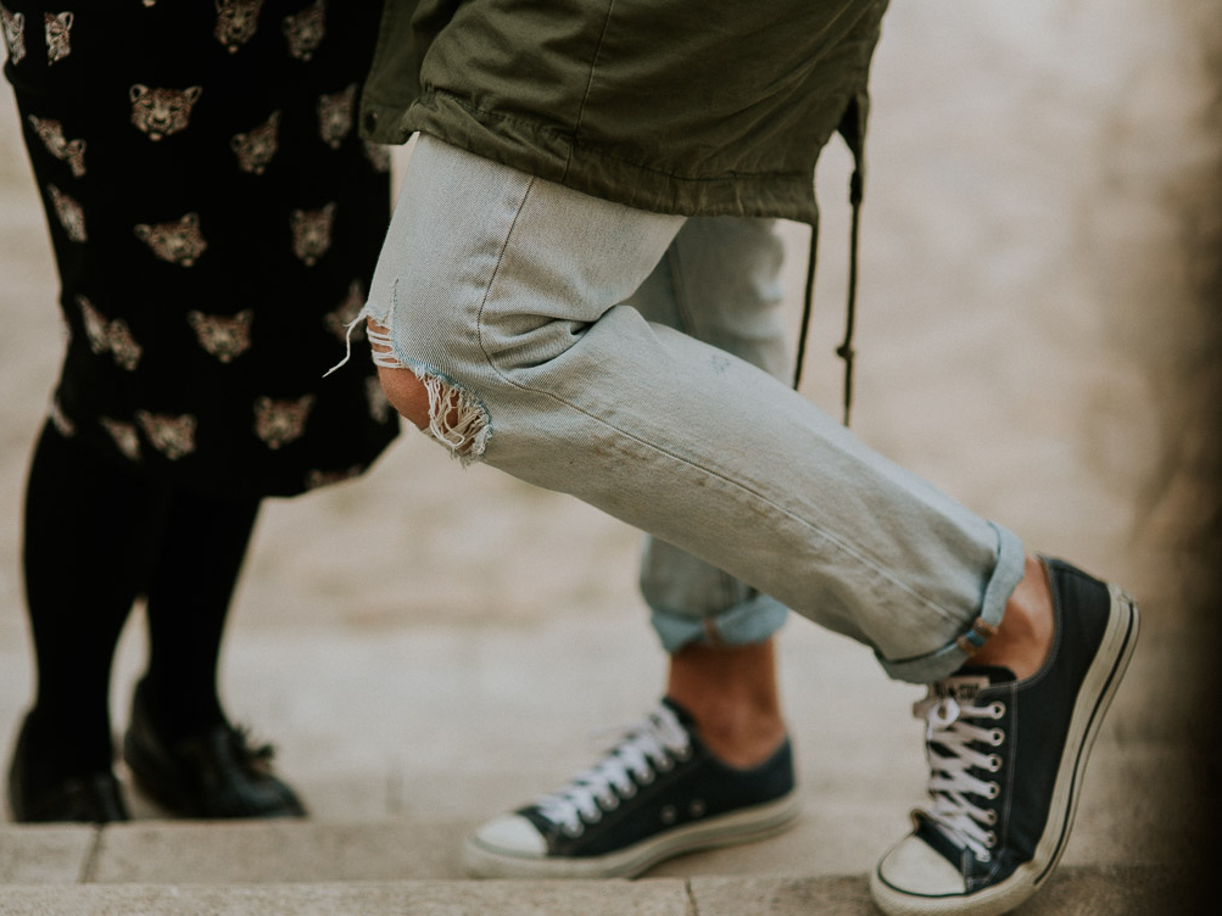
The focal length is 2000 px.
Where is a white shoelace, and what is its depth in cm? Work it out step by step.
Pixel: (958, 772)
Edge pixels: (952, 697), (981, 861)
Size in pixels = √((981 - 952)² + (861 - 697)²) = 167 px
Actual size ≈ 11.4 cm
Distance from the camera = focal length × actual size / size in pixels = 2000 × 11.4 / 167 = 136.5 cm
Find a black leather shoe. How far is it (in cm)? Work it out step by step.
Pixel: (206, 771)
Edge pixels: (126, 743), (303, 806)
Size in pixels = √((303 - 126)² + (806 - 743)²) = 188 px
Actual size ≈ 16.6 cm
Distance from the camera = focal length × actual size / size in pixels = 2000 × 16.6 / 188 = 176.6 cm
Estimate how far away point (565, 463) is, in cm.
126.0
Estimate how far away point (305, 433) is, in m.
1.518
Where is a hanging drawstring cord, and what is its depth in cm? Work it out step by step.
Pixel: (858, 199)
Edge pixels: (847, 424), (860, 93)
Size in pixels = √((860 - 847)² + (424 - 93)²) = 331 px
Actual size ≈ 22.7 cm
Distance from the camera = focal length × actual size / size in pixels = 2000 × 22.7 / 331 = 137.2 cm
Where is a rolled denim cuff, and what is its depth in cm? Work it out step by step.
Pixel: (969, 636)
Edge pixels: (915, 682), (1022, 543)
Size in pixels = √((1022 - 915)² + (682 - 543)²) = 175 px
Actual size ≈ 11.7 cm
Distance from the camera = focal length × actual size / size in pixels = 2000 × 11.7 / 175 = 133.7 cm
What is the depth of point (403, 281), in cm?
124.4
